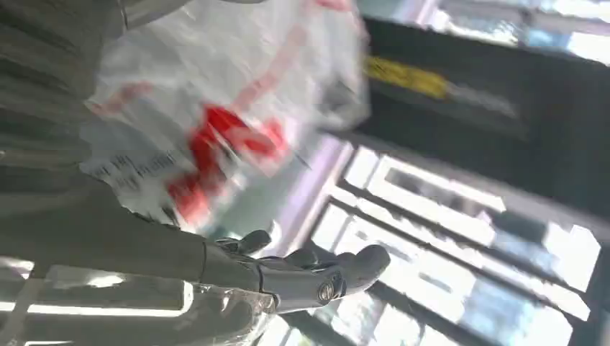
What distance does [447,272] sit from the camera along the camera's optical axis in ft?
7.235

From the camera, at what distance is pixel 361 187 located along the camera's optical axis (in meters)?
2.573

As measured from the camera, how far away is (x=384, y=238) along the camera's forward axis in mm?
2411

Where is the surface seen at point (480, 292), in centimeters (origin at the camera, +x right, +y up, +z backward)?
(119.9, -79.7, -210.7)

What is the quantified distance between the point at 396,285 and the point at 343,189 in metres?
0.846

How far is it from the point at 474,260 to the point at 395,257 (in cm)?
53.3

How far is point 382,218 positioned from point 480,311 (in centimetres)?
89.7

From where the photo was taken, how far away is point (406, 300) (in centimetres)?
223.3

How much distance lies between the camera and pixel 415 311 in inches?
86.40

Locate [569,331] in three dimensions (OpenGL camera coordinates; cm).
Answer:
(162.3, -95.7, -189.7)

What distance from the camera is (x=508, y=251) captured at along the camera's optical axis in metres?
2.120

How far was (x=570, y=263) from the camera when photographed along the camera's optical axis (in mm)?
2001

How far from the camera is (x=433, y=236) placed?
2.301 meters

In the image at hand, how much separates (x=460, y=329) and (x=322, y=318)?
3.155 ft

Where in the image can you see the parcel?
[202,109]
